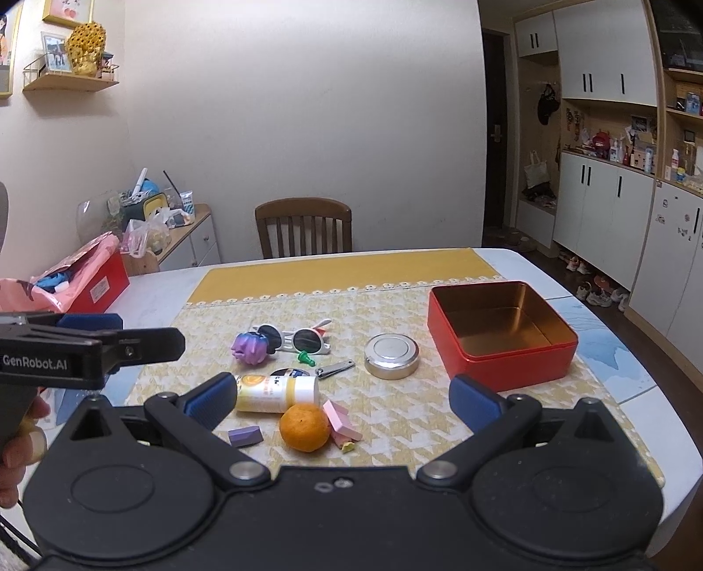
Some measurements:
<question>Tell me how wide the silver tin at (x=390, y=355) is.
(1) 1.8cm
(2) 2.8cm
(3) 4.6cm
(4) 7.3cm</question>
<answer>4</answer>
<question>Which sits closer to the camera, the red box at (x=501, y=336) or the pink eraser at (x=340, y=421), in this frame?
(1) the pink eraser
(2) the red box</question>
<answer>1</answer>
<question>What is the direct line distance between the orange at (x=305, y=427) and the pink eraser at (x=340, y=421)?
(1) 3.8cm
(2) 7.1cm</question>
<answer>1</answer>
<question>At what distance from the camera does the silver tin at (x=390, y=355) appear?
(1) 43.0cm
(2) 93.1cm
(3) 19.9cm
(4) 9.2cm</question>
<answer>1</answer>
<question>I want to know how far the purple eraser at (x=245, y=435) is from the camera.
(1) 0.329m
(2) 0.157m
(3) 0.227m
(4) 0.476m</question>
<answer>1</answer>
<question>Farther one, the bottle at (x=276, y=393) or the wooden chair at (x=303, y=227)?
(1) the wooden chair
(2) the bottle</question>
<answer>1</answer>
